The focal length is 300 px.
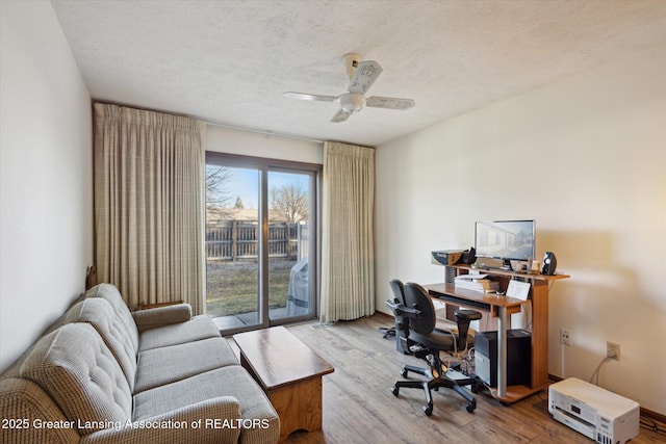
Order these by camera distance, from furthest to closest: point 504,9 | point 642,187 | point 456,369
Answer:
point 456,369 → point 642,187 → point 504,9

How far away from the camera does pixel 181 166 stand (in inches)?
130

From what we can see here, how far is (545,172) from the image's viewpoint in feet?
8.82

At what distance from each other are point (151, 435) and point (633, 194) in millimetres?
3226

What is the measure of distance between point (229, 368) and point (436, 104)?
116 inches

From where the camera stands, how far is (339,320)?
14.2 feet

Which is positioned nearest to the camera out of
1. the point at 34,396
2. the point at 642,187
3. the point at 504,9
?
the point at 34,396

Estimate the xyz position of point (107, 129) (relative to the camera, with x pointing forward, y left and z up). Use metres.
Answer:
(2.93, 2.18, 0.89)

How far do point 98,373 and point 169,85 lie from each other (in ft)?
7.56

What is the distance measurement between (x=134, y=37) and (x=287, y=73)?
3.39ft

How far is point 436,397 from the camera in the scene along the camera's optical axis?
2391mm

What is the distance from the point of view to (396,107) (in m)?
2.31

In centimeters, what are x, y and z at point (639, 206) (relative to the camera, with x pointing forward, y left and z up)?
(217, -220, 11)

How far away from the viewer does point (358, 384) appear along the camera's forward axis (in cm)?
261

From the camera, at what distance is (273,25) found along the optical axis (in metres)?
1.87

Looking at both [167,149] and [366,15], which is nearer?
[366,15]

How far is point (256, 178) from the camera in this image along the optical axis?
157 inches

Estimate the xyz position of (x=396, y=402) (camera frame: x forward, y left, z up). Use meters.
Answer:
(2.32, -0.49, -1.39)

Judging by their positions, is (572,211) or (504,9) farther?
(572,211)

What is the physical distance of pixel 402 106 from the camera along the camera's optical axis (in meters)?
2.29

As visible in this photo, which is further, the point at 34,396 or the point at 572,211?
the point at 572,211

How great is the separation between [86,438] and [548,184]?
3389 millimetres

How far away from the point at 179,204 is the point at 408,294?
8.38ft
